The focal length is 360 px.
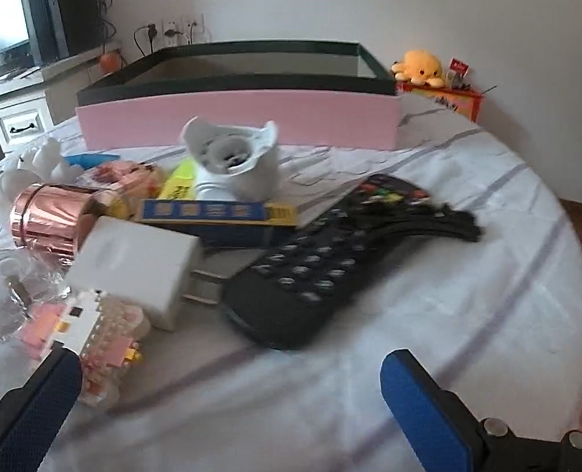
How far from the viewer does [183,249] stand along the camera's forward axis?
14.3 centimetres

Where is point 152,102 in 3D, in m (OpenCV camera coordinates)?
(-0.113, -0.114, 0.270)

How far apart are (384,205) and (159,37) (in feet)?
4.65

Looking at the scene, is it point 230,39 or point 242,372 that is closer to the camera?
point 242,372

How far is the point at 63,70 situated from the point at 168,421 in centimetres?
119.9

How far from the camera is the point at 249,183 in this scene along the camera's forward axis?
19.1 centimetres

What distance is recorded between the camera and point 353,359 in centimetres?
12.8

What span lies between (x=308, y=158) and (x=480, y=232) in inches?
5.37

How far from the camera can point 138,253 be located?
0.14 m

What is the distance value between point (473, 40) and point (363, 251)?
4.853ft

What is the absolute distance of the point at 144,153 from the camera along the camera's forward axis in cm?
27.9

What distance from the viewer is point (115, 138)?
0.29m

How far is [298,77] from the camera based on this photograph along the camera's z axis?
0.26m

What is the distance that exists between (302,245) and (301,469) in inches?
3.83

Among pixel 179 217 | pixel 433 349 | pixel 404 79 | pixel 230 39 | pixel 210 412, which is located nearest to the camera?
pixel 210 412

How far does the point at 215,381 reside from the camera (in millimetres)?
119

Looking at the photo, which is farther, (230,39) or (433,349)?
(230,39)

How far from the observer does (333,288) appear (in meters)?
0.14

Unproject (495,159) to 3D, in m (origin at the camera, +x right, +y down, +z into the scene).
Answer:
(0.189, -0.070, 0.283)

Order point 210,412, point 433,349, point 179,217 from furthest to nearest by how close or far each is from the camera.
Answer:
point 179,217 > point 433,349 > point 210,412

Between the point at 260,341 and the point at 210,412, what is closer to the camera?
the point at 210,412

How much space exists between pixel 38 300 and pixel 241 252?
0.10 m

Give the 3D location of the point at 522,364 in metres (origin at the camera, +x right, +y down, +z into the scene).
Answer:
(0.102, 0.052, 0.123)
